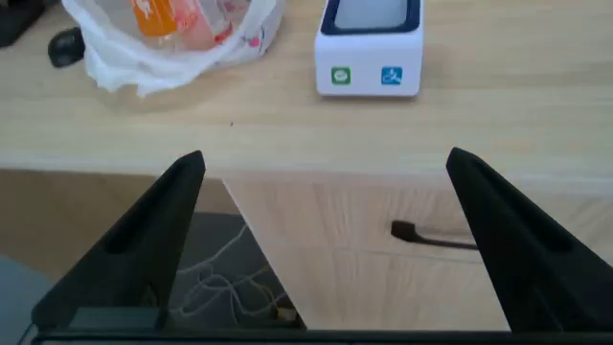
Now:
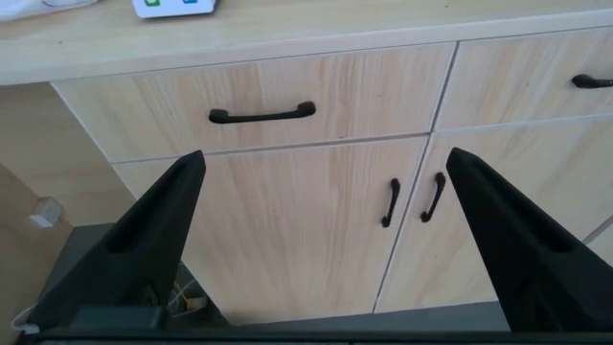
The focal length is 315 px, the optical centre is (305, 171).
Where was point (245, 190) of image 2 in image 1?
[395, 284]
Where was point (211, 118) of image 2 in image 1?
[393, 232]
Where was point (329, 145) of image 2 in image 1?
hidden
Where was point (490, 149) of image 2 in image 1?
out of view
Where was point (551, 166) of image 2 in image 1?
out of view
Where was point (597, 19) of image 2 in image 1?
out of view
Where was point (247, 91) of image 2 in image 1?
[453, 211]
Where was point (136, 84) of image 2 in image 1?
[315, 191]
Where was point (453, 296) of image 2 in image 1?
out of view
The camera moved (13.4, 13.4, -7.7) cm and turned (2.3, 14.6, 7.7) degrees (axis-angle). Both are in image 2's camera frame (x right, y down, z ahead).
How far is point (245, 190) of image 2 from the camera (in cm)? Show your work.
In image 1: (395, 284)
Lens distortion: small
Corrected for the turn = (395, 284) rotated by (-2.3, -14.6, -7.7) degrees = (328, 286)
Parallax in y = 286 − 190 = 96 px
Pixels from centre = 286 − 171 = 115 px
Depth = (focal length × move down − pixels from centre × move ahead) / parallax = (315 × 13.4 − 115 × (-7.7)) / 96 = (4221 − (-885.5)) / 96 = 5106.5 / 96 = 53.2 cm
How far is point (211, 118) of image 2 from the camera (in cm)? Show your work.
In image 1: (393, 232)
Lens distortion: small
Corrected for the turn = (393, 232) rotated by (-2.3, -14.6, -7.7) degrees = (319, 236)
Parallax in y = 236 − 118 = 118 px
Pixels from centre = 236 − 171 = 65 px
Depth = (focal length × move down − pixels from centre × move ahead) / parallax = (315 × 13.4 − 65 × (-7.7)) / 118 = (4221 − (-500.5)) / 118 = 4721.5 / 118 = 40.0 cm
